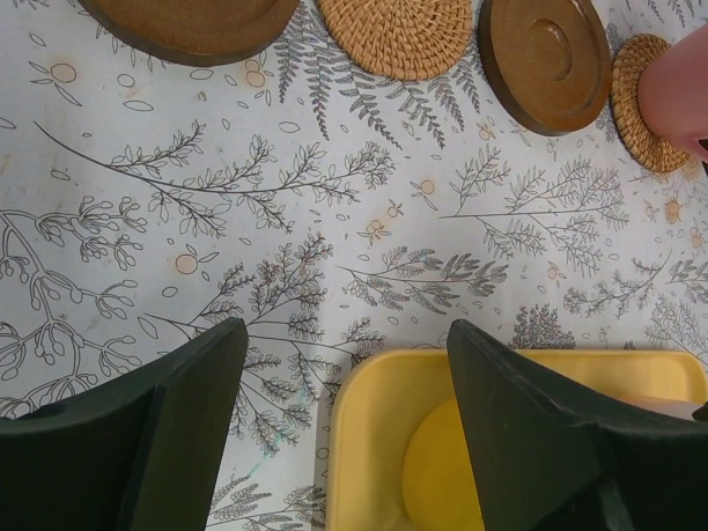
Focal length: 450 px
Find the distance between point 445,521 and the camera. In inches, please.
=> 7.5 inches.
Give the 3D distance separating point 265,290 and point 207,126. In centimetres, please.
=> Roughly 7.8 centimetres.
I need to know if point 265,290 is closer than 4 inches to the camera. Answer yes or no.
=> No
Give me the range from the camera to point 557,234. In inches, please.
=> Approximately 11.6 inches.
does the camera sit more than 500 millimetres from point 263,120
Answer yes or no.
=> No
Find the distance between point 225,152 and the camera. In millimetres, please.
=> It's roughly 205 millimetres from the lens.
